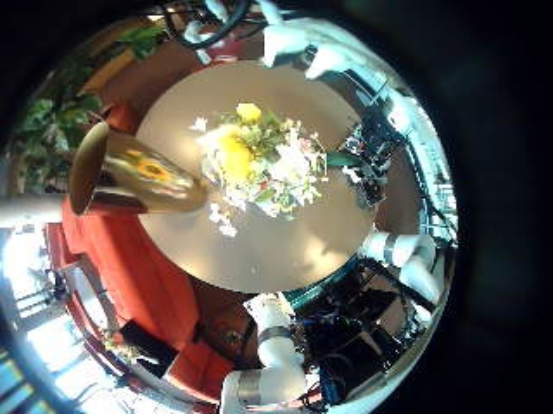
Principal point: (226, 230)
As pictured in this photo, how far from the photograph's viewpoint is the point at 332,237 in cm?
29.0

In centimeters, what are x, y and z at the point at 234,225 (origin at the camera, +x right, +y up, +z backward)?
(2.3, 1.2, -33.4)

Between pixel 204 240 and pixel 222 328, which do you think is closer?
pixel 204 240

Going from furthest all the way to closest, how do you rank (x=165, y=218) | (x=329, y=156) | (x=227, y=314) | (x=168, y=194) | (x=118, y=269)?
(x=227, y=314) → (x=118, y=269) → (x=165, y=218) → (x=329, y=156) → (x=168, y=194)

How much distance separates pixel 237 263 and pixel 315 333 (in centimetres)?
49.2

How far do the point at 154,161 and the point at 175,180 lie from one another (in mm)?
51

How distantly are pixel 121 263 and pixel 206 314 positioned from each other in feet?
3.417

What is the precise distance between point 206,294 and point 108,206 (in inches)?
50.89

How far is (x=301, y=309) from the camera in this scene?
38.9 cm

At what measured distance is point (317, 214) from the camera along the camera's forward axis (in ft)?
0.965

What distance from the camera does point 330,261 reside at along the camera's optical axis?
11.62 inches

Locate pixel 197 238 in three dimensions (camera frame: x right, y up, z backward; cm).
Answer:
(-7.6, -2.6, -35.3)

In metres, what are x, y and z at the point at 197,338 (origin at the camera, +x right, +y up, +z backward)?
(-0.300, -1.201, -1.126)

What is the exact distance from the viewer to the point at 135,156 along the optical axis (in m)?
0.113

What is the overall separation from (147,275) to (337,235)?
3.144ft

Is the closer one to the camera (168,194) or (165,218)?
(168,194)

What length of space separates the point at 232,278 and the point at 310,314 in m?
0.365

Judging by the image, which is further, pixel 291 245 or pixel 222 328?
pixel 222 328

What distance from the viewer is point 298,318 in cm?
39.3

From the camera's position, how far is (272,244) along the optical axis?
0.321m

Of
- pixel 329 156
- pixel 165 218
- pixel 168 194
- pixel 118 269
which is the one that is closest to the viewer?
pixel 168 194

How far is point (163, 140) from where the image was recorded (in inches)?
13.66

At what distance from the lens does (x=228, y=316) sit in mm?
1197
